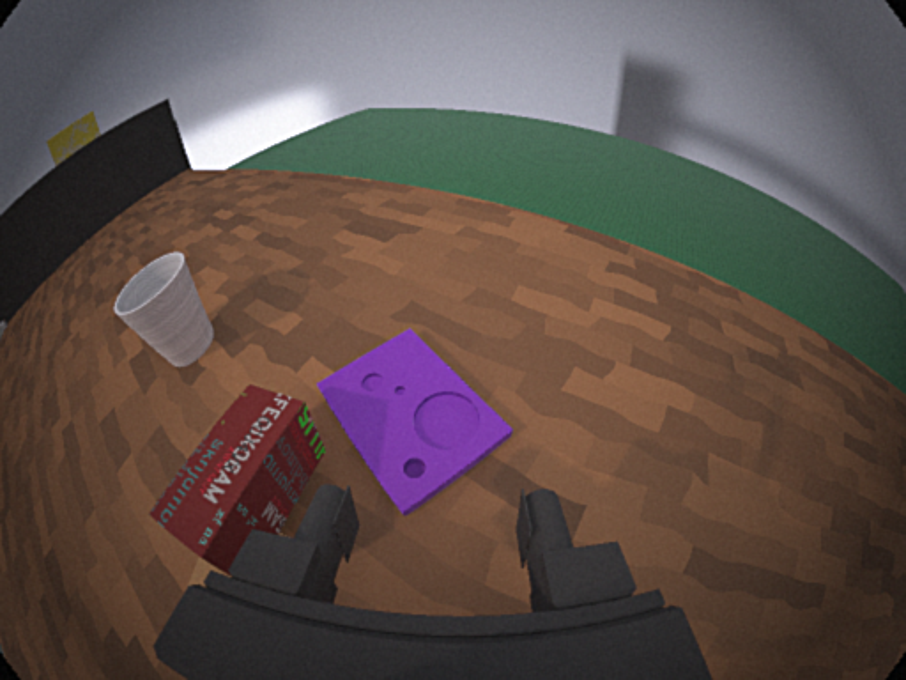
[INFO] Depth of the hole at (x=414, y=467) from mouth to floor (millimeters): 9 mm
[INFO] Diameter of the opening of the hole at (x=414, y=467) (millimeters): 13 mm
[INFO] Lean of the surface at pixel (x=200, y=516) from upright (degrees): 78 degrees
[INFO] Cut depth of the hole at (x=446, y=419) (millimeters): 4 mm
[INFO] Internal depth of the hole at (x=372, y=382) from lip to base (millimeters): 3 mm
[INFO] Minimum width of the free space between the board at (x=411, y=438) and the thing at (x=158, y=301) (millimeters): 143 mm
